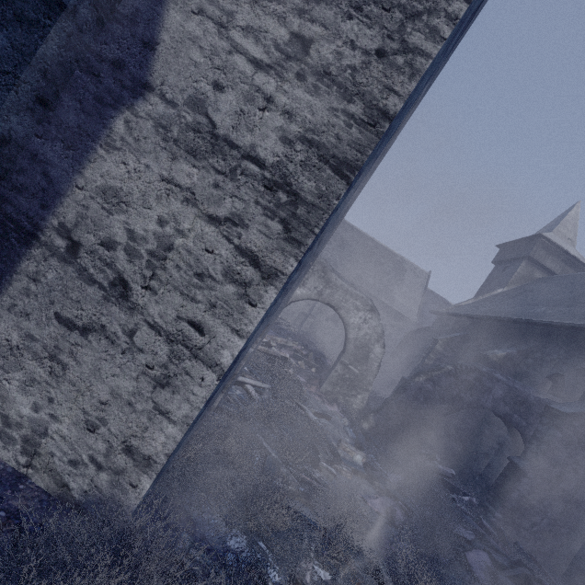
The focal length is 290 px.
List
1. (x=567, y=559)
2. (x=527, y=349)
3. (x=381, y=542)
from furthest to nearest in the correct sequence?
(x=527, y=349) > (x=567, y=559) > (x=381, y=542)

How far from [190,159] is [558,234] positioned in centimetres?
2750

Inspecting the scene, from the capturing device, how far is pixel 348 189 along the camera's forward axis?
2.51 m

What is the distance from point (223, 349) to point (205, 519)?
6.68ft

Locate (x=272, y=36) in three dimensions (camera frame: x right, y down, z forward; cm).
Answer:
(-17, -215, 248)

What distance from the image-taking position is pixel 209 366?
2.42 metres

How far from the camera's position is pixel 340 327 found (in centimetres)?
2932

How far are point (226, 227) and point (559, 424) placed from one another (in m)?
10.3

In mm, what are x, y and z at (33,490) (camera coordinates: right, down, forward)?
(-2097, 1606, 2381)

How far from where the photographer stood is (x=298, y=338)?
63.2 ft

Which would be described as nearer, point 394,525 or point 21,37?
point 21,37

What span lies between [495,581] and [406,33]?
7733 mm

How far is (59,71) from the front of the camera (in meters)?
2.42

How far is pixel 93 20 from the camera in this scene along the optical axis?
242 centimetres

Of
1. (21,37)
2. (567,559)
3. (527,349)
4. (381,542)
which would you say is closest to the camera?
(21,37)

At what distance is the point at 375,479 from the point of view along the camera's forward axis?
6272mm

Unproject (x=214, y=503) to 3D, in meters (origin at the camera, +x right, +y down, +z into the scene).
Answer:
(-0.87, 2.38, 3.31)

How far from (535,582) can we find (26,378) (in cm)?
801

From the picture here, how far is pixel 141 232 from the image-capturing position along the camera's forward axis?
8.09 ft

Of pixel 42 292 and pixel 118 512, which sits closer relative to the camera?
pixel 118 512

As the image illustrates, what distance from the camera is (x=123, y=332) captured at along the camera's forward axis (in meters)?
2.45

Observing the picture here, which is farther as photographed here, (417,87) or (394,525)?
(394,525)

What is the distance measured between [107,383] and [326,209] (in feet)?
7.62
